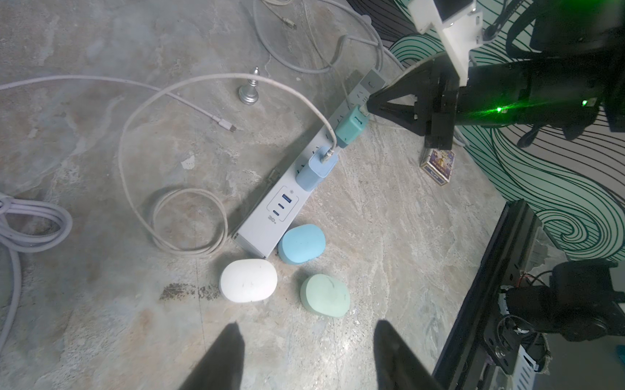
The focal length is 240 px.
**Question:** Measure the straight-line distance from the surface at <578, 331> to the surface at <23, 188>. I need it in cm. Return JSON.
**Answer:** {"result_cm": 65.5}

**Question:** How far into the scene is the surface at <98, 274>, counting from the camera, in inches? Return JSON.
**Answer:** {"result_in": 8.8}

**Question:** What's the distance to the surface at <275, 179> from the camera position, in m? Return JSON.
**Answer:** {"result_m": 0.334}

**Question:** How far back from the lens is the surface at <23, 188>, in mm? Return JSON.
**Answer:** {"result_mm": 221}

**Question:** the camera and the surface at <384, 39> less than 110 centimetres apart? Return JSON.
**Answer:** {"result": true}

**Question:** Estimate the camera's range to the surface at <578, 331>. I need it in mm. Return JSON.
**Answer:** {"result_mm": 335}

